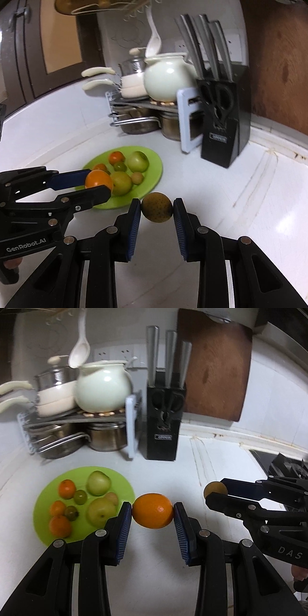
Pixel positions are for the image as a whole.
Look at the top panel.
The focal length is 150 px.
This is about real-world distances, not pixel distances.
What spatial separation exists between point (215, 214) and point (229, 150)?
0.469 feet

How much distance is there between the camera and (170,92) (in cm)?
32.9

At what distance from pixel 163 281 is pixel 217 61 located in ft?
1.15

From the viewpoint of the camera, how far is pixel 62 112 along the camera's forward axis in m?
0.49

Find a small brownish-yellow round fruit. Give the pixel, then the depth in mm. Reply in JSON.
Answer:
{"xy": [156, 207], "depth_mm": 109}

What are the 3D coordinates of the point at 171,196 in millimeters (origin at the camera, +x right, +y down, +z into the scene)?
(34, 83, 275)

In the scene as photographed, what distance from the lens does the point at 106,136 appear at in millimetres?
581

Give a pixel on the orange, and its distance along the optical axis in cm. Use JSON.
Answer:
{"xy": [98, 181], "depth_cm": 13.9}

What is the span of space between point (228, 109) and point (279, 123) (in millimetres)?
237

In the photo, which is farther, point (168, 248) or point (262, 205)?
point (262, 205)

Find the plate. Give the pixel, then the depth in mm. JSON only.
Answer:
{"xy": [155, 166], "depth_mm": 335}

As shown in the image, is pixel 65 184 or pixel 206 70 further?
pixel 206 70

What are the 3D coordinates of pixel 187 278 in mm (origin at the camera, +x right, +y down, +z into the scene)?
(45, 168, 142)

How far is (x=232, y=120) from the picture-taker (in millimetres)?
261

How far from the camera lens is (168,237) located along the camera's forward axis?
205 millimetres

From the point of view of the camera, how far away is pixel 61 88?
49.1 centimetres

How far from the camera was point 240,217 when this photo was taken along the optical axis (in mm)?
203

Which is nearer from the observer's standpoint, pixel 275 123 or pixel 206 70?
pixel 206 70

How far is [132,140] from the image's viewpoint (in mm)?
505

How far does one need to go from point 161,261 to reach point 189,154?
27.6cm
